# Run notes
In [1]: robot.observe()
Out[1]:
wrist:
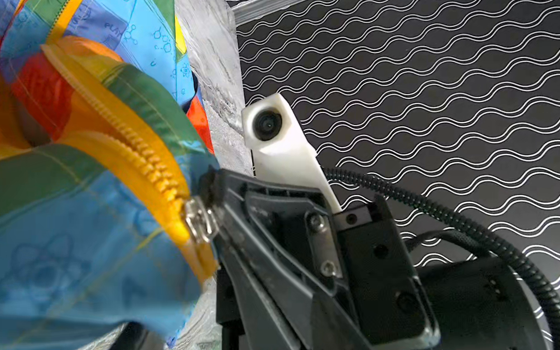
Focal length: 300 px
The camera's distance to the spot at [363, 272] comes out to 144 millimeters.
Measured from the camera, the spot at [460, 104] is 655 millimeters away.
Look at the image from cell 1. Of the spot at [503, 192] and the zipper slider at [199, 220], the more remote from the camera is the spot at [503, 192].
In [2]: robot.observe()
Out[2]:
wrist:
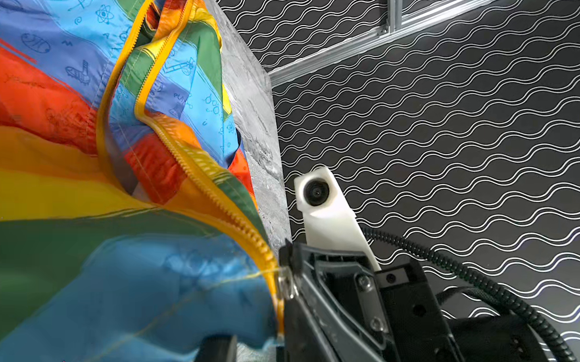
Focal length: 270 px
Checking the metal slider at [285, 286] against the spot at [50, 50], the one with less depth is the metal slider at [285, 286].
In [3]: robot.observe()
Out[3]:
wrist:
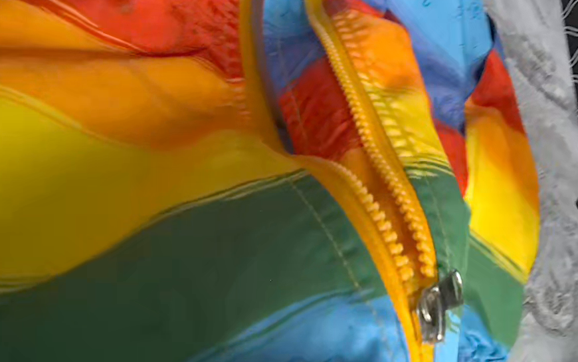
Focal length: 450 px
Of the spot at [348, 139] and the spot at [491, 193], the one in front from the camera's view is the spot at [348, 139].
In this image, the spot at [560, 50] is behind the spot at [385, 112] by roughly 447 millimeters.
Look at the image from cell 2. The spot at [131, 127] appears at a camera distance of 223 millimeters.
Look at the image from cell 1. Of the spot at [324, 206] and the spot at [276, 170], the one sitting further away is the spot at [276, 170].
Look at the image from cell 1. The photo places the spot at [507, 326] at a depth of 175 millimeters.
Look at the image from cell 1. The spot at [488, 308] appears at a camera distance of 179 millimeters.
